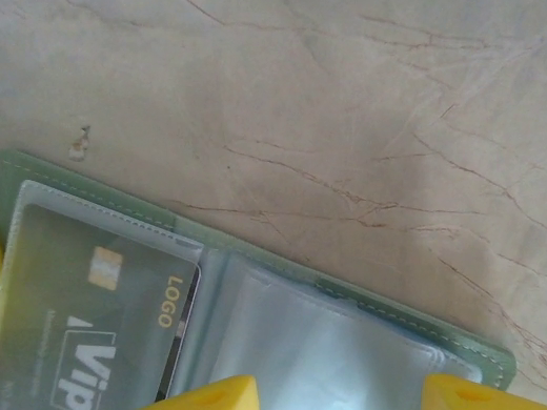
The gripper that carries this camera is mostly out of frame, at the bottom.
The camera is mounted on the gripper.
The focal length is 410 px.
Operator: Along the approach direction, how far must the gripper still advance to reach the holder located at (463, 340), in cm?
Robot: 2.3 cm
Operator: Tell me the sideways offset of the holder located at (463, 340) relative to the end effector. Measure in cm.
Robot: right: 3.5 cm
